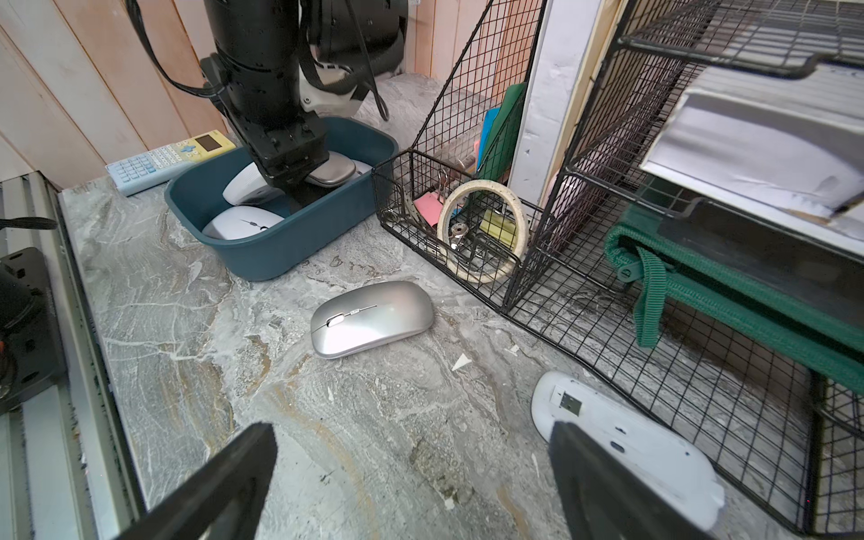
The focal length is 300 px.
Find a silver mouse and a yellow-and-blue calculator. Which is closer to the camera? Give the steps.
Silver mouse: pixel (371, 317), depth ≈ 26.5 cm
Yellow-and-blue calculator: pixel (168, 159), depth ≈ 45.8 cm
Compare the depths: 26.5 < 45.8
Answer: silver mouse
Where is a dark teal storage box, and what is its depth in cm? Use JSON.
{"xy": [261, 252], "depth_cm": 29.1}
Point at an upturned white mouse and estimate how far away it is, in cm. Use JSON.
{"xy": [627, 439], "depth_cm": 20.1}
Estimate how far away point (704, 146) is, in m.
0.15
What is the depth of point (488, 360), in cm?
26.5
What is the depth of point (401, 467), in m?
0.21
